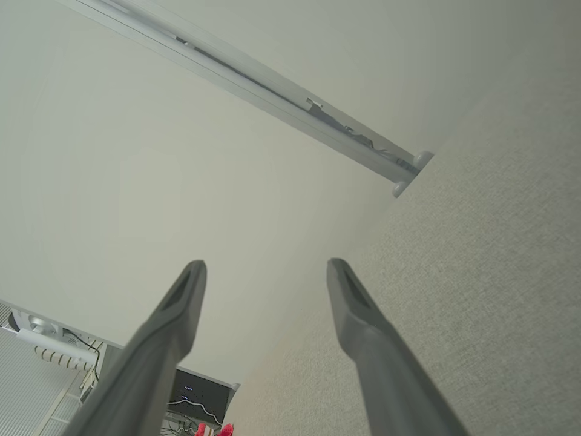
Of point column 210, row 336 and point column 464, row 208, the shallower in depth is point column 464, row 208.
Judging by eye, point column 256, row 330 is 95.1 cm from the camera.
The Euclidean distance from point column 464, row 208 to point column 256, row 330 measures 81.7 cm.
Judging by eye, point column 167, row 316 is 7.6 cm from the camera.
The image puts point column 246, row 321 at a depth of 93.2 cm.
From the lens, point column 170, row 78 is about 57.2 cm away.
Relative to the camera, point column 6, row 166 sits at a depth of 66.1 cm.
Point column 246, row 321 lies at a distance from point column 167, row 316 of about 91.2 cm.
